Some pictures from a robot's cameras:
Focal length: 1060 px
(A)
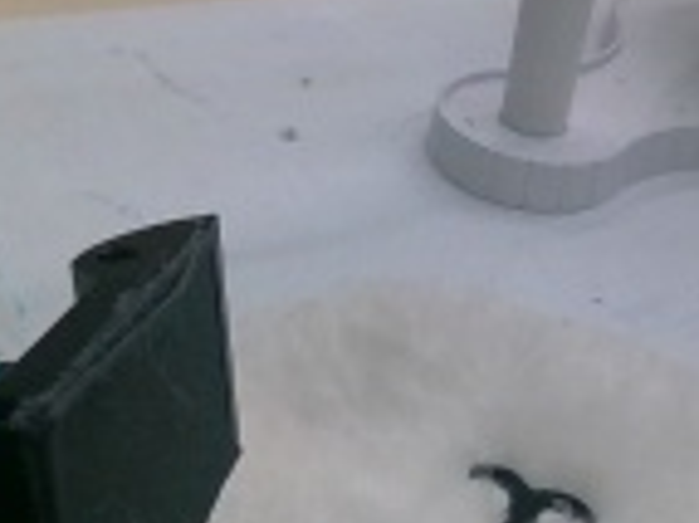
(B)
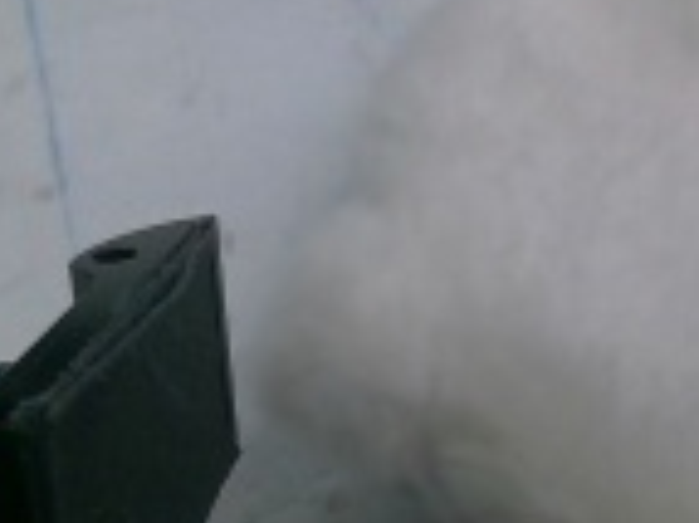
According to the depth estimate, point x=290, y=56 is 177 millimetres from the camera.
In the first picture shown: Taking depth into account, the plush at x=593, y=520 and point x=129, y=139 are 183 millimetres apart.
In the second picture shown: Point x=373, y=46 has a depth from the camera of 178 millimetres.
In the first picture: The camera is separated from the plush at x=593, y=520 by 172 millimetres.
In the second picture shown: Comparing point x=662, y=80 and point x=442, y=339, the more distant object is point x=662, y=80.
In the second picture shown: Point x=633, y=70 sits 167 millimetres from the camera.
